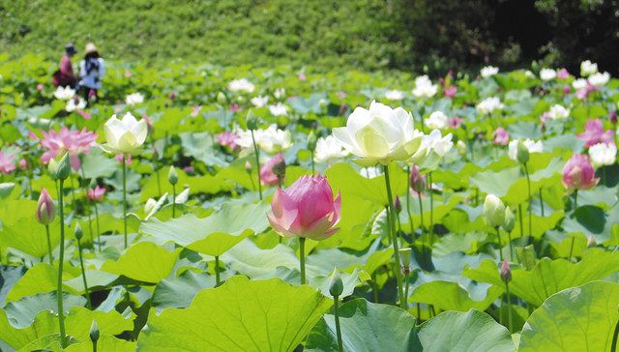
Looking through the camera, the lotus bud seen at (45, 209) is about 280.8 cm away.
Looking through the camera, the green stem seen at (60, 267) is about 250.3 cm away.
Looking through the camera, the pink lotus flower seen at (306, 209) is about 250.0 cm away.
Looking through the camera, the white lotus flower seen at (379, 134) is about 261.7 cm away.
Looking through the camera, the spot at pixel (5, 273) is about 319.4 cm away.
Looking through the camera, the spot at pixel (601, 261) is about 280.3 cm away.
